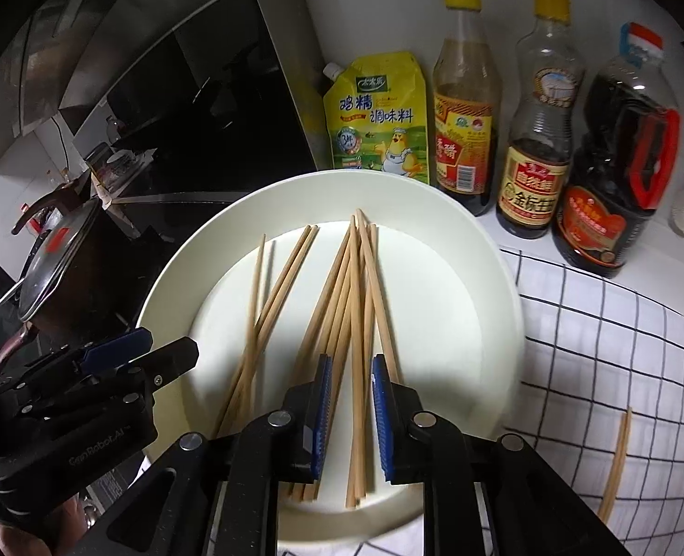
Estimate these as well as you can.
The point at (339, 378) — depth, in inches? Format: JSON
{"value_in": 7.6}

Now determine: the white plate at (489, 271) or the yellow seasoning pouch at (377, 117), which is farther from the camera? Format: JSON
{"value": "yellow seasoning pouch"}

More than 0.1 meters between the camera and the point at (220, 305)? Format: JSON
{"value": true}

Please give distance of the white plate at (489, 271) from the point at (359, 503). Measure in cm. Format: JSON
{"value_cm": 17.3}

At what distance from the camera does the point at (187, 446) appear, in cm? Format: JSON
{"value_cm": 5.9}

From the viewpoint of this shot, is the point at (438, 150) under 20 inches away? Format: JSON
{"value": true}

